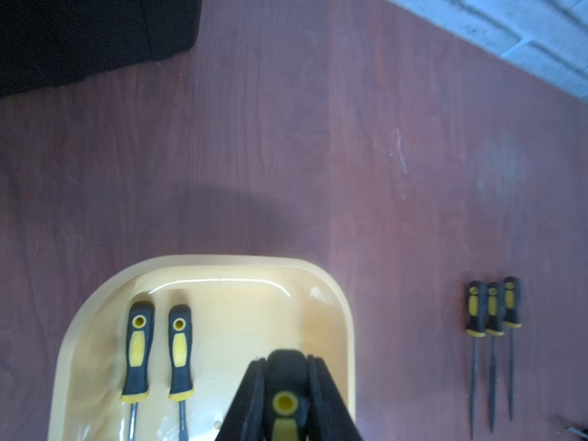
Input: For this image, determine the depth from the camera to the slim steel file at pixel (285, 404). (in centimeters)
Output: Approximately 6.8 cm.
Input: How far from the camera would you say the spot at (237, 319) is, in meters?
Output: 0.202 m.
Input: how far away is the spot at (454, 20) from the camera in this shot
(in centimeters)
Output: Approximately 37.4 cm.
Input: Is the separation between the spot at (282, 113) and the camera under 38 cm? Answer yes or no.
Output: yes
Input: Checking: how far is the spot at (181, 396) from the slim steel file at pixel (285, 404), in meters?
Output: approx 0.146 m
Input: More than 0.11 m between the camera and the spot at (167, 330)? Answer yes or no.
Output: yes
